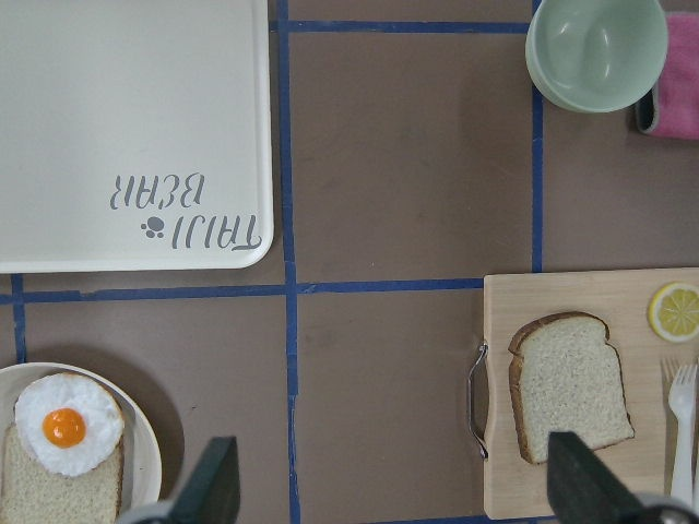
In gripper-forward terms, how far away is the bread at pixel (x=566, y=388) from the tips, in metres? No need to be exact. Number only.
0.32
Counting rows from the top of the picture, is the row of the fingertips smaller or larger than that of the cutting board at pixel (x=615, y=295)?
Larger
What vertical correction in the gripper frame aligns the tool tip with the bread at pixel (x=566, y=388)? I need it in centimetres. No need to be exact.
10 down
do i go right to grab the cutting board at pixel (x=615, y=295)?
Yes
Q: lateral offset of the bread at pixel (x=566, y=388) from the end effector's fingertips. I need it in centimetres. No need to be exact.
19 to the right
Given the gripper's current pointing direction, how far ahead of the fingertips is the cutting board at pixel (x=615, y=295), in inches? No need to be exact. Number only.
13
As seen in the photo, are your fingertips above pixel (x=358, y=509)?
Yes
